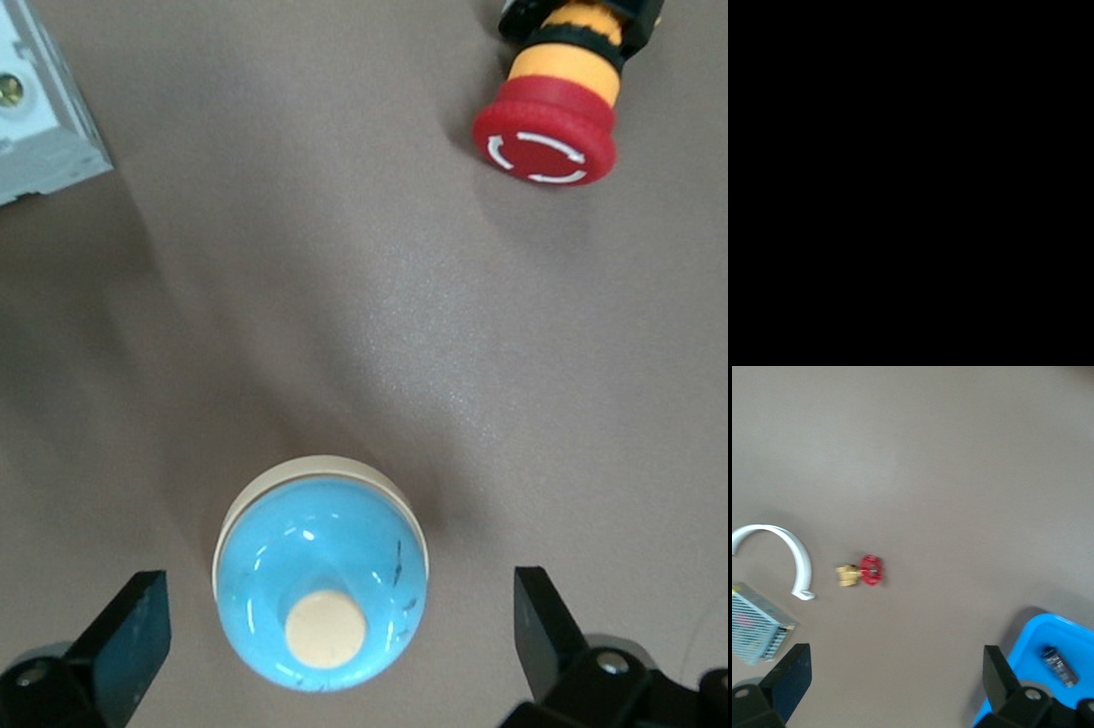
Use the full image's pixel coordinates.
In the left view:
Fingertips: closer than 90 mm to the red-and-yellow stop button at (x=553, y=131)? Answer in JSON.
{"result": false}
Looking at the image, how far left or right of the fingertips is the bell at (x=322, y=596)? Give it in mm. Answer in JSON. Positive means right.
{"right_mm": -3}
